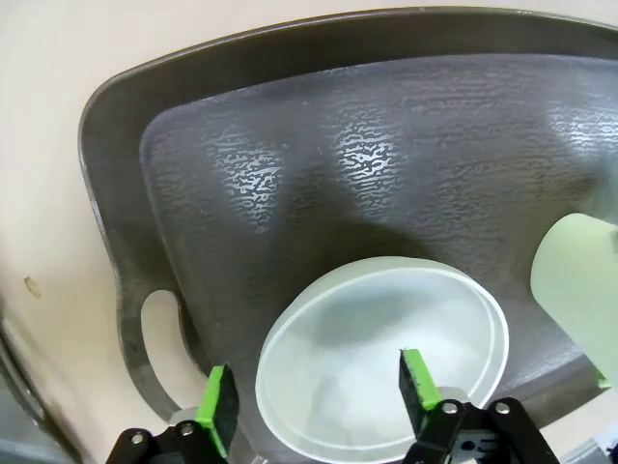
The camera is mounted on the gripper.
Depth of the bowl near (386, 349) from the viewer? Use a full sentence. From the viewpoint of this photo, the bowl near (386, 349) is 16.1 centimeters away.
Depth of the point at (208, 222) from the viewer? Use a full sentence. From the viewpoint of this photo, the point at (208, 222) is 15.5 centimeters away.
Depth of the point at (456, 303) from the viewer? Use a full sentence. From the viewpoint of this photo, the point at (456, 303) is 14.7 centimeters away.
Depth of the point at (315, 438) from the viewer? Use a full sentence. From the viewpoint of this photo, the point at (315, 438) is 15.8 centimeters away.
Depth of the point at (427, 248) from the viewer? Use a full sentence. From the viewpoint of this photo, the point at (427, 248) is 17.3 centimeters away.
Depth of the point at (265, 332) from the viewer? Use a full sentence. From the viewpoint of this photo, the point at (265, 332) is 17.7 centimeters away.
